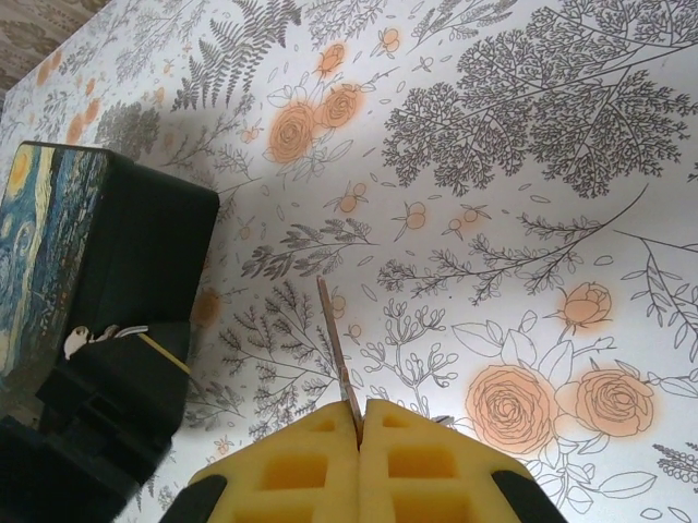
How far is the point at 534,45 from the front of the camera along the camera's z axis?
8.28 inches

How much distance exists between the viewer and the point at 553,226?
0.19m

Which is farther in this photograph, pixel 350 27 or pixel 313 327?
pixel 350 27

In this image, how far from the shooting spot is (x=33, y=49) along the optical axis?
616 millimetres

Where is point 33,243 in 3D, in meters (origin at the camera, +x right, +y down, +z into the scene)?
(-0.230, -0.013, 0.303)

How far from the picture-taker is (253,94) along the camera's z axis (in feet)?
1.07

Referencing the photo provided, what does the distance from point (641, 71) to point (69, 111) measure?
1.975ft

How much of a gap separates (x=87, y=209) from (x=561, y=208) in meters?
0.27

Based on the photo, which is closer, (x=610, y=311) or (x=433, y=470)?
(x=433, y=470)

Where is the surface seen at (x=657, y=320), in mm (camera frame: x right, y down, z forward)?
(120, 23, 165)

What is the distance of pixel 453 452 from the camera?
0.226 ft

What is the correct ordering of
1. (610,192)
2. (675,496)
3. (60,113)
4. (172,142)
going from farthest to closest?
(60,113) > (172,142) > (610,192) > (675,496)

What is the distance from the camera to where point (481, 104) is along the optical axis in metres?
0.22

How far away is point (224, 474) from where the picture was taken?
0.06 meters

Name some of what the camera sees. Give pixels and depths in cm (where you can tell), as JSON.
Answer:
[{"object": "key", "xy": [333, 338]}, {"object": "box", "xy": [77, 271], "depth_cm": 25.7}]

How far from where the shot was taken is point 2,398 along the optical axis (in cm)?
28.8

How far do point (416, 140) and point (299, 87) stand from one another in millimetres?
110

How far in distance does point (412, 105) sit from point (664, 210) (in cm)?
13.7
